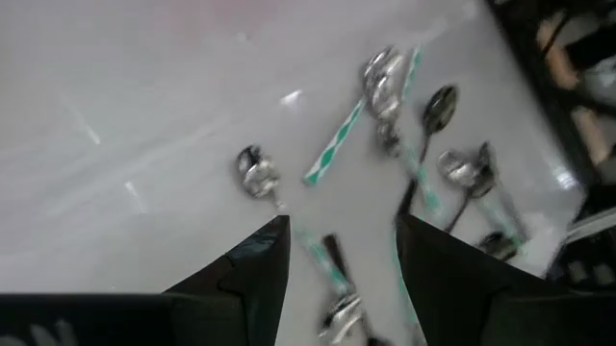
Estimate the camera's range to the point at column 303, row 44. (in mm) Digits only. 343
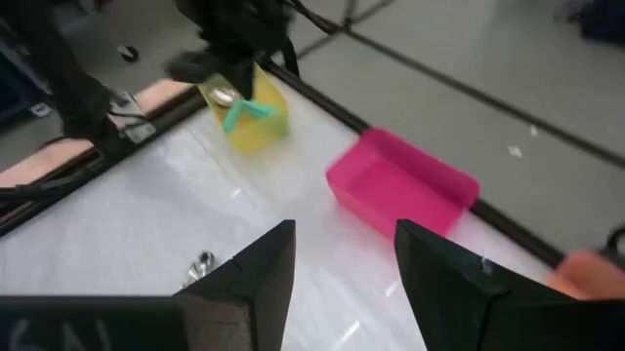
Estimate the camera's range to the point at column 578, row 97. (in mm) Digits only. 1647
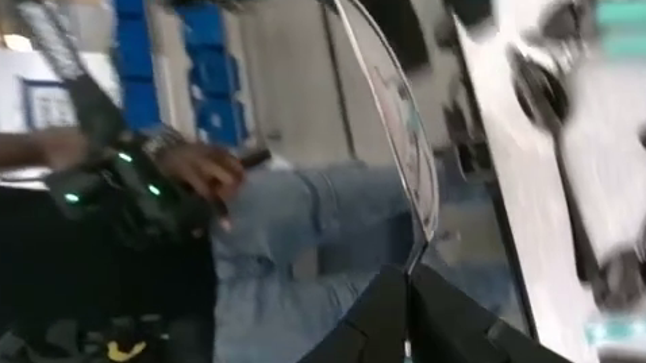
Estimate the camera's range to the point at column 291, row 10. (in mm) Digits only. 2863
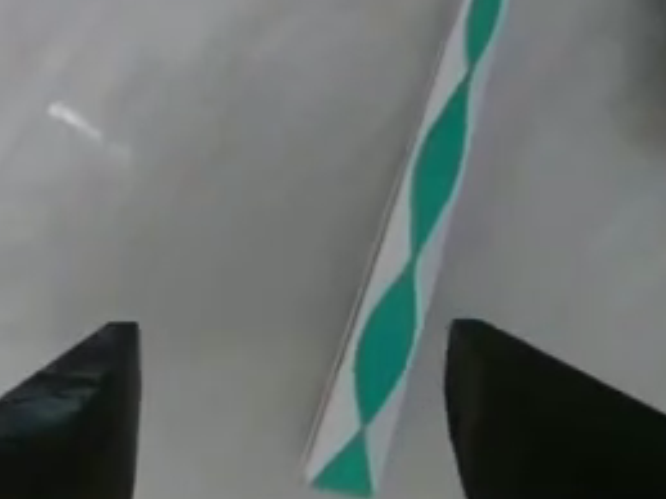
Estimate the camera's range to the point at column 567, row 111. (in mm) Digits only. 172
